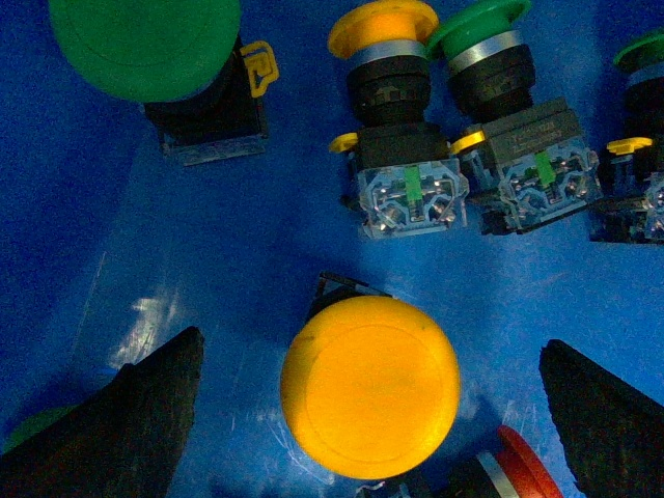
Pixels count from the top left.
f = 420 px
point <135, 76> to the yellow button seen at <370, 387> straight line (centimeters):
7.9
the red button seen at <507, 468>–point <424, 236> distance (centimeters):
8.7
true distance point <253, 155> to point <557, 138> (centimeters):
10.9
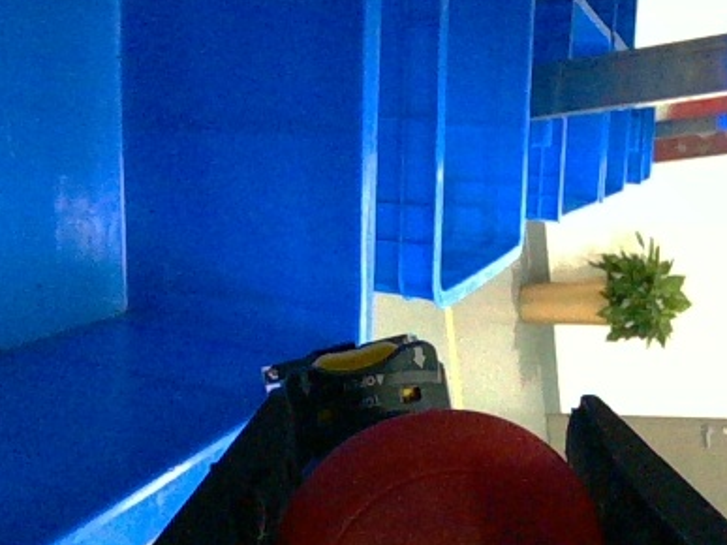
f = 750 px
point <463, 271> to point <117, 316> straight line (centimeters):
33.1
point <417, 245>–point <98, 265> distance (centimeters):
23.6
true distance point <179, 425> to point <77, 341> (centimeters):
11.4
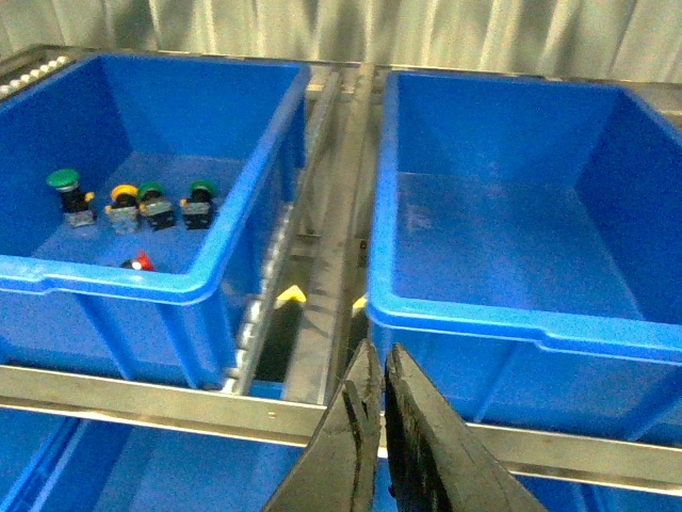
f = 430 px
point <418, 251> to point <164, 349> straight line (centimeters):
36.8
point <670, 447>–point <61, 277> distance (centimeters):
54.8
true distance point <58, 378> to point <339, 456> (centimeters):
46.0
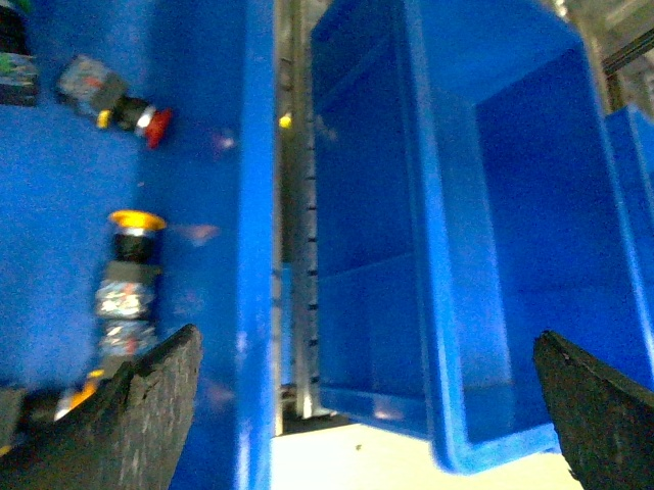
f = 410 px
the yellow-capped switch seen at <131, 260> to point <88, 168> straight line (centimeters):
8.0
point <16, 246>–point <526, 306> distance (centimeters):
53.8
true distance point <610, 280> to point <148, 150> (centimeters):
49.3
